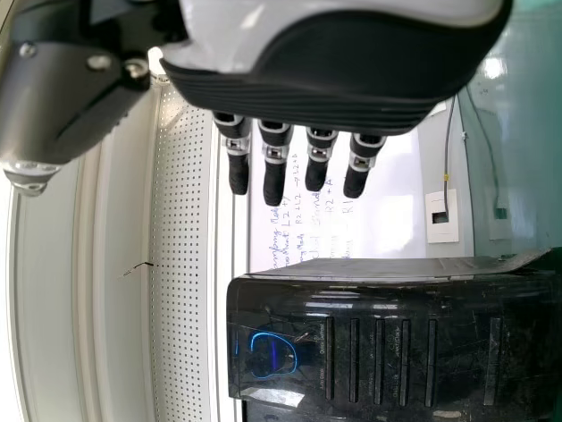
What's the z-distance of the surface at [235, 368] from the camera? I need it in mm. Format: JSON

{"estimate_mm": 254}

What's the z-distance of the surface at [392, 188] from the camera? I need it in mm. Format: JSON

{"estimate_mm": 765}

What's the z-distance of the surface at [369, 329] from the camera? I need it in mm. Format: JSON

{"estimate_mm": 216}

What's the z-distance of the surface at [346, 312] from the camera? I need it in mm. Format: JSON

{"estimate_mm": 224}

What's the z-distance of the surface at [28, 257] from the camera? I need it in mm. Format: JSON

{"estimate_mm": 661}

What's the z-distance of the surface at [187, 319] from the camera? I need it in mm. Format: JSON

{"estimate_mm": 965}

